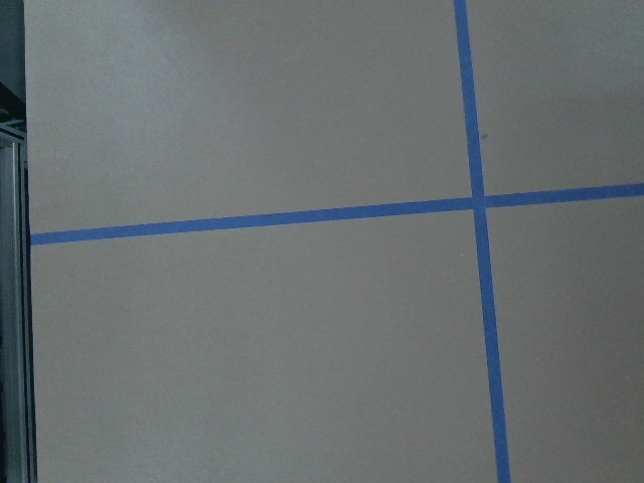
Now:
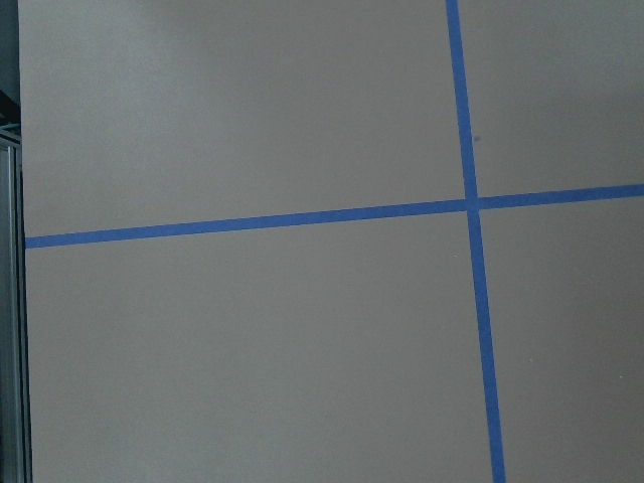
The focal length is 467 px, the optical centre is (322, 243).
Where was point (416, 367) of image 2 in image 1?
[421, 366]
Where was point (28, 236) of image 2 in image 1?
[33, 233]
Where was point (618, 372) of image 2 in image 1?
[624, 372]
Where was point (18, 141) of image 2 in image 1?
[22, 137]
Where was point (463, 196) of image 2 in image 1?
[470, 194]
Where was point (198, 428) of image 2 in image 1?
[203, 425]
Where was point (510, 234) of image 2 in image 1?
[517, 233]
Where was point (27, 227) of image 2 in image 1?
[33, 224]
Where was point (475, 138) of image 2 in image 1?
[482, 136]
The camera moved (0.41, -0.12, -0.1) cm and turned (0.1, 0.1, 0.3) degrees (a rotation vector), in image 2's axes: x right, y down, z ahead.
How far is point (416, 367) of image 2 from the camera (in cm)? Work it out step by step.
Match in image 1: (421, 366)
Lens distortion: small
With the camera's turn undone = (421, 366) rotated by (-0.1, -0.1, -0.3) degrees = (421, 366)
Disparity in x = 421 - 416 = 5 px, too small to triangulate
Depth by eye ≈ 39.1 cm
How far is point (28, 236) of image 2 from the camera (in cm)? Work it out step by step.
Match in image 1: (33, 233)
Lens distortion: small
With the camera's turn undone = (33, 233) rotated by (-0.1, -0.1, -0.3) degrees = (32, 235)
Disparity in x = 32 - 28 = 4 px, too small to triangulate
Depth by eye ≈ 43.5 cm
